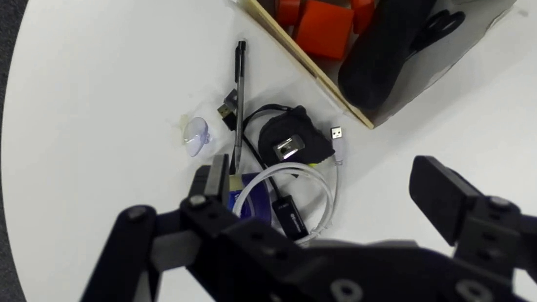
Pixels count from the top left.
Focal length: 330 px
sensor-to-black tape measure seen at [306, 139] distance	367 millimetres
the red block seen at [325, 28]/the black adapter seen at [290, 217] farther from lens	the black adapter
the red block seen at [325, 28] physical width	51 millimetres
closer to viewer the black case seen at [392, 32] vs the pen seen at [240, 96]	the black case
